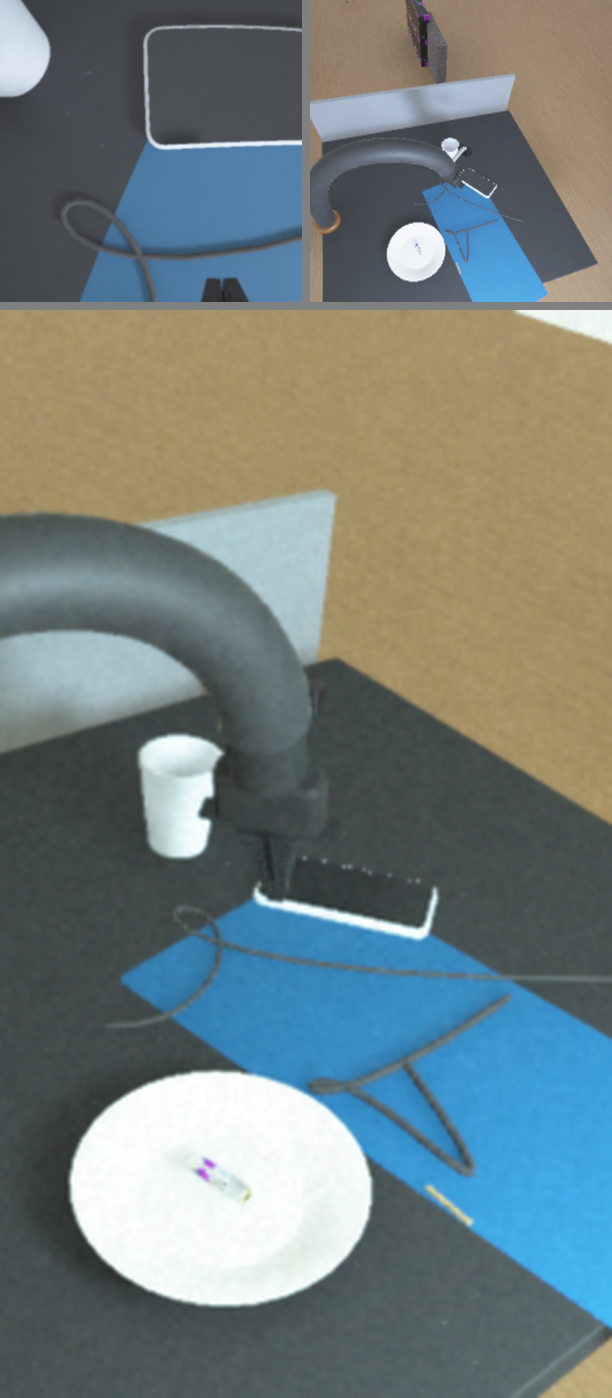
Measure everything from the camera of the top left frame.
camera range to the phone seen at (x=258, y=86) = 184 mm
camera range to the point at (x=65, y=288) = 205 mm
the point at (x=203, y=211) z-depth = 196 mm
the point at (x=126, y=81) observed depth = 199 mm
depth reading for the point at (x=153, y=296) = 195 mm
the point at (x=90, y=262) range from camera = 203 mm
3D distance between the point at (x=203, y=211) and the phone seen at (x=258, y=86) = 85 mm
